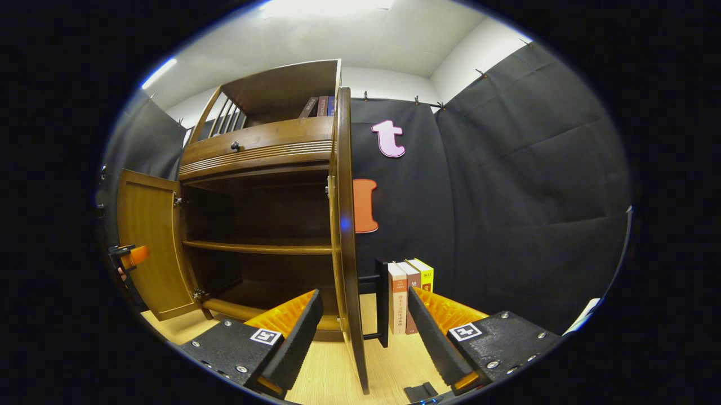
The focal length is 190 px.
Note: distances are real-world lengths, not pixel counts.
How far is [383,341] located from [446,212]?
0.99 metres

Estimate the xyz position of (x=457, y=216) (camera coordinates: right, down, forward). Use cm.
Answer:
(59.8, 6.6, 101.6)

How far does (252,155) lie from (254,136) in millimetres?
71

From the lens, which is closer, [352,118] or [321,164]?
[321,164]

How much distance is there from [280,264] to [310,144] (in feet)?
2.11

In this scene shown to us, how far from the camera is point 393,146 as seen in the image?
1037 mm

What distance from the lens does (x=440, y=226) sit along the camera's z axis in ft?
3.27

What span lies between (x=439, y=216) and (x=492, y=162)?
48.3cm

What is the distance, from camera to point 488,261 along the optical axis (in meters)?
0.76

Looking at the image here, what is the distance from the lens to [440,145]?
106.3cm

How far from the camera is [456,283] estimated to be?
36.92 inches

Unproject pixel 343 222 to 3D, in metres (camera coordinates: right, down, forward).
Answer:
(-0.014, 0.013, 0.133)

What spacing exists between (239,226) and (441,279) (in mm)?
1183

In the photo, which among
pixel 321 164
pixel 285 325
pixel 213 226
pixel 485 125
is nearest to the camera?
pixel 285 325

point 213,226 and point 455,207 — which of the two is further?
point 455,207

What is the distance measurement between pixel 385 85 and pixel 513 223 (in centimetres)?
189.8

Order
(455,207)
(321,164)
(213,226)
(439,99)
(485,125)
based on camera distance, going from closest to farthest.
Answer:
(321,164) → (213,226) → (485,125) → (455,207) → (439,99)

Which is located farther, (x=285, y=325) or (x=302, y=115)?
(x=302, y=115)

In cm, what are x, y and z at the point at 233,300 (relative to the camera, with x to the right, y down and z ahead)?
(-53.4, 44.4, 50.9)

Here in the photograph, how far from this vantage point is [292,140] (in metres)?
0.41

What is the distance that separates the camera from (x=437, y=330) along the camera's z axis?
0.07m

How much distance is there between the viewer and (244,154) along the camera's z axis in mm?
398

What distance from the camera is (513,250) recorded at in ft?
2.04
